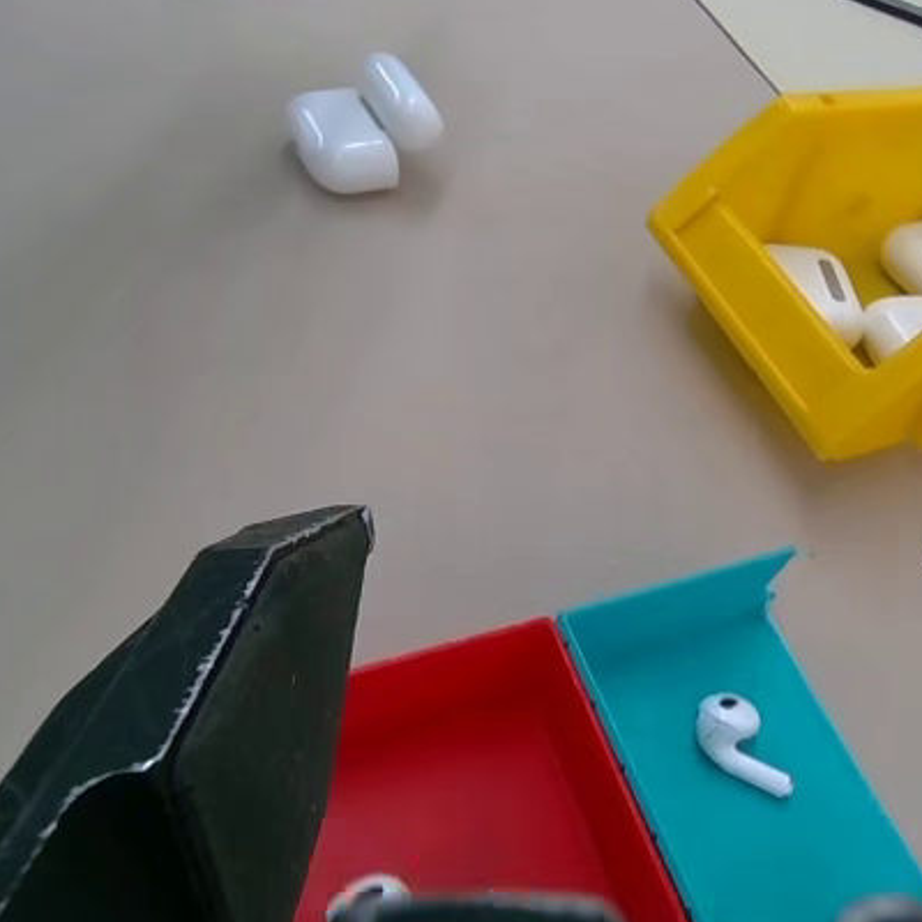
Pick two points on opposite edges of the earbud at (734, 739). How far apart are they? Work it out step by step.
Actual size ≈ 2.6 cm
Endpoints: (712, 695), (758, 788)
Apparent size = √((758 − 712)² + (788 − 695)²) = 104 px
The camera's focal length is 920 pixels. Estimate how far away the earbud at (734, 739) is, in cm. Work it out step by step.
Distance from the camera = focal length × actual size ÷ apparent size = 920 × 2.6 ÷ 104 = 23.0 cm
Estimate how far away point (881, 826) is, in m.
0.235
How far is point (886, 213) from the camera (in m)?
0.387
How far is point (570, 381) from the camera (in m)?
0.317
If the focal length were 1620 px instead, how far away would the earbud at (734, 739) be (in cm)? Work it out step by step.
Distance from the camera = focal length × actual size ÷ apparent size = 1620 × 2.6 ÷ 104 = 40.5 cm
